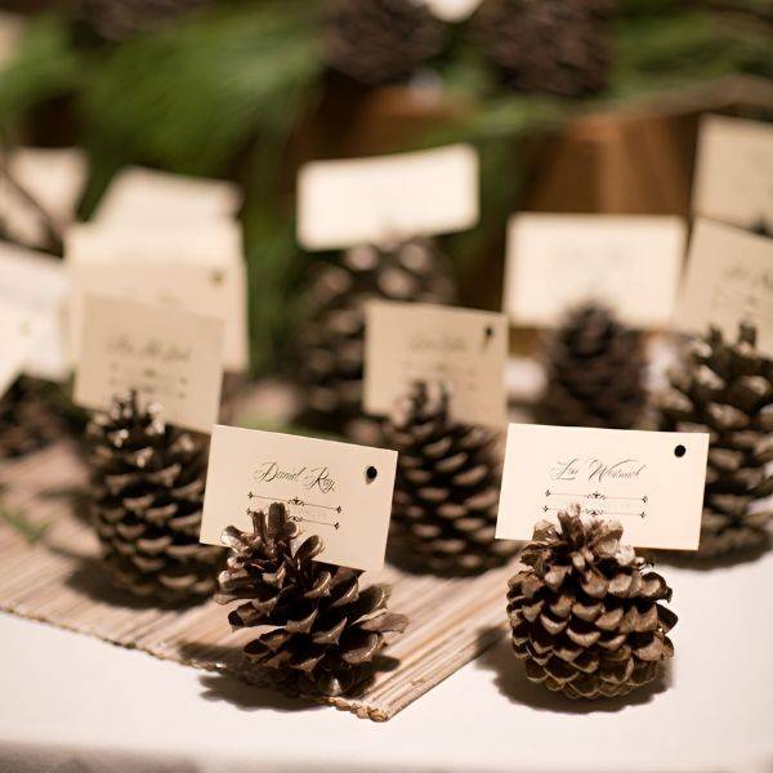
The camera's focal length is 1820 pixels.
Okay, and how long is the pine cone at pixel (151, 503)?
95mm

